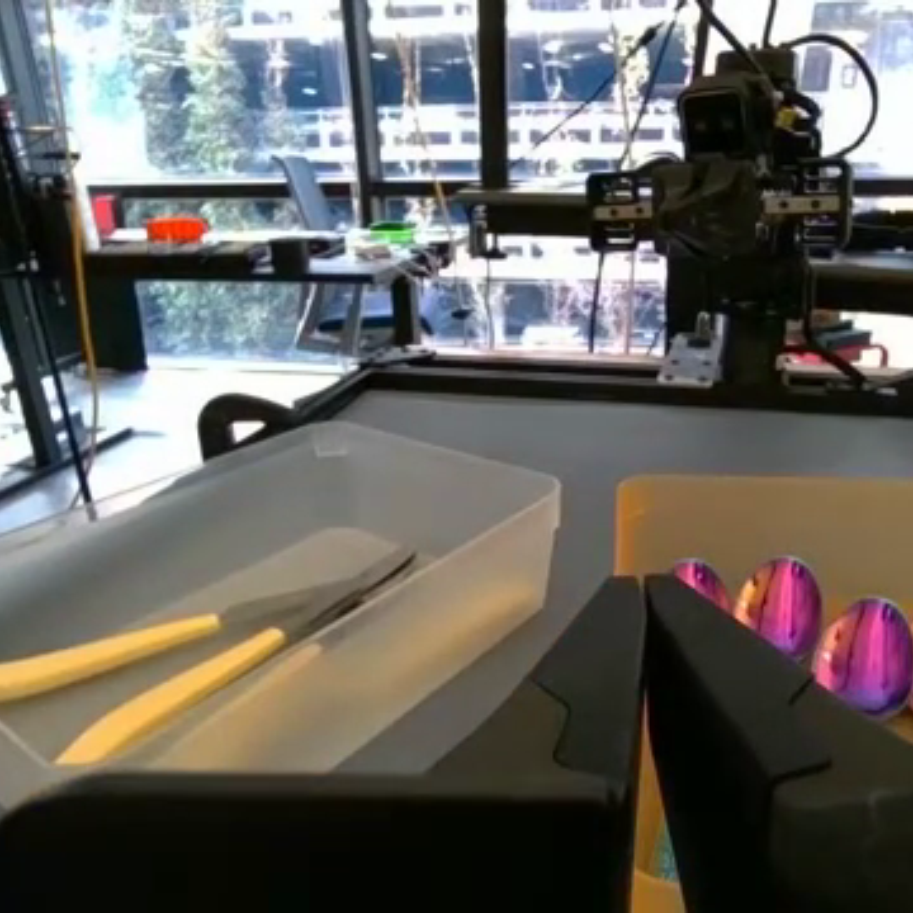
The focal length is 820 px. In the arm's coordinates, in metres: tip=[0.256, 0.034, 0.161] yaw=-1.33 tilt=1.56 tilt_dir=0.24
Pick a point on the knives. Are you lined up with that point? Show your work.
Knives: at (123, 658)
Spot straight below the gripper: below the picture
Error right in the picture ≈ -0.212 m
Error up in the picture ≈ 0.225 m
Picture right, in the arm's axes = (cos(yaw), sin(yaw)) = (cos(-1.33), sin(-1.33)) = (0.238, -0.971)
Picture up, in the arm's axes = (-sin(yaw), cos(yaw)) = (0.971, 0.238)
Move = error right × picture right + error up × picture up = -0.212 × (0.238, -0.971) + 0.225 × (0.971, 0.238) = (0.168, 0.259) m
Goal = tip + move = (0.256, 0.034) + (0.168, 0.259) = (0.424, 0.293) m
Length of the move = √(0.168² + 0.259²) = 0.309 m
Lined up (within 0.02 m)? 0.309 ≥ 0.02, so no
